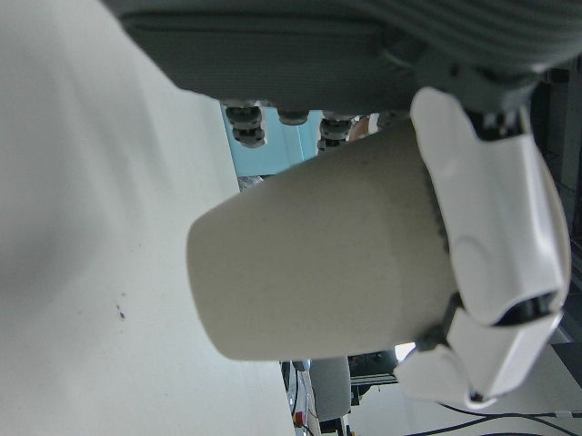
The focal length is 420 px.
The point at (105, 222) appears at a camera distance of 23.3 cm.
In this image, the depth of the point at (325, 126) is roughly 17.5 cm.
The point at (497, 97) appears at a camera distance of 6.8 cm.
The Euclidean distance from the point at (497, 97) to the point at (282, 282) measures 6.8 cm.
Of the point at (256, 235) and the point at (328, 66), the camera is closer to the point at (328, 66).
